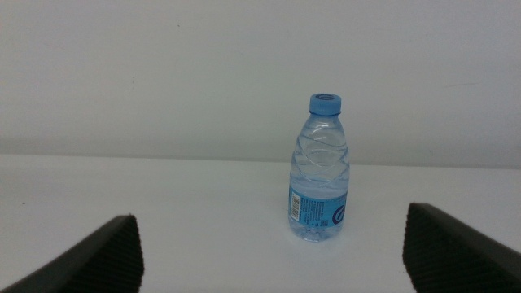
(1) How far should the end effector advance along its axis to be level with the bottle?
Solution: About 23.8 centimeters
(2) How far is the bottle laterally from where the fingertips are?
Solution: 5.4 centimeters to the right
